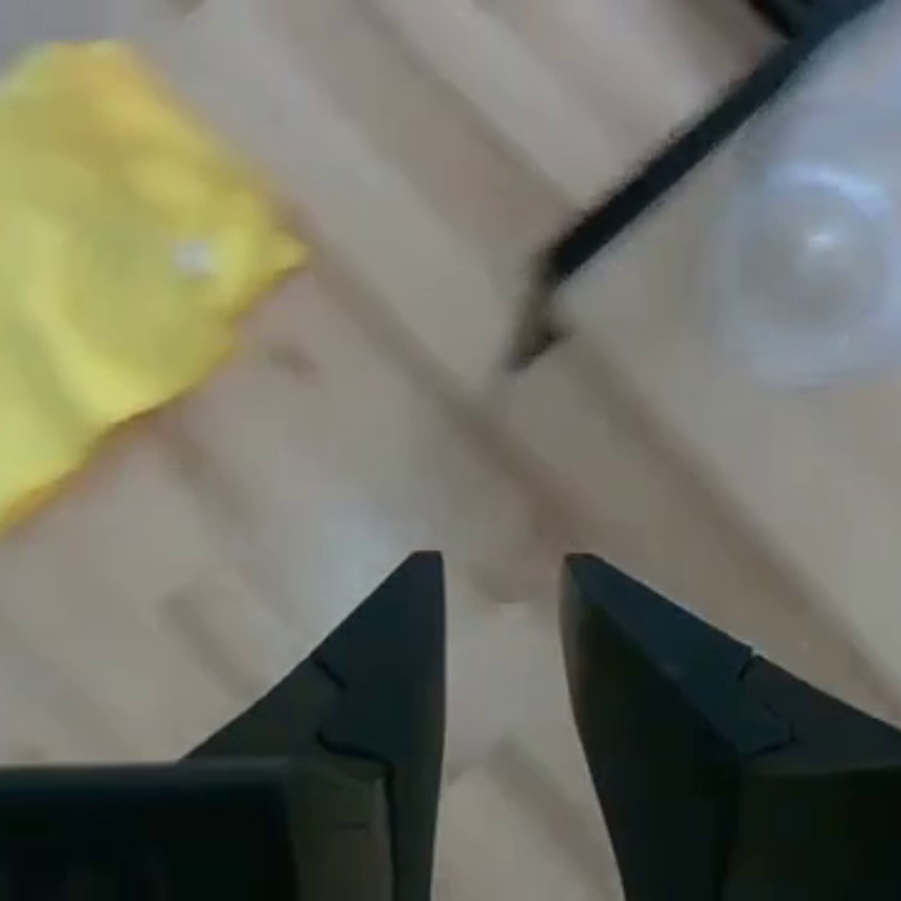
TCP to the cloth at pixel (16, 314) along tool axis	0.283 metres.
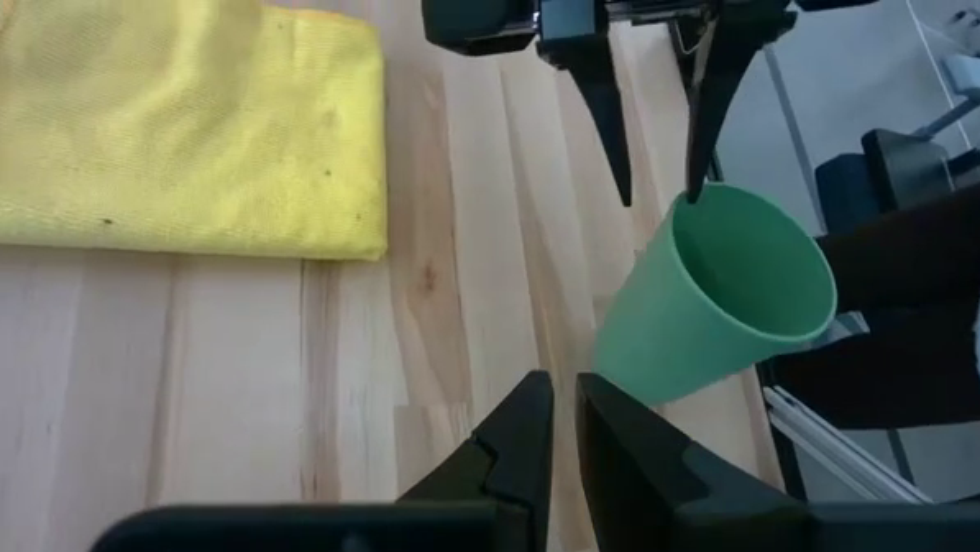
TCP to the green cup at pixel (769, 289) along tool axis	0.154 metres.
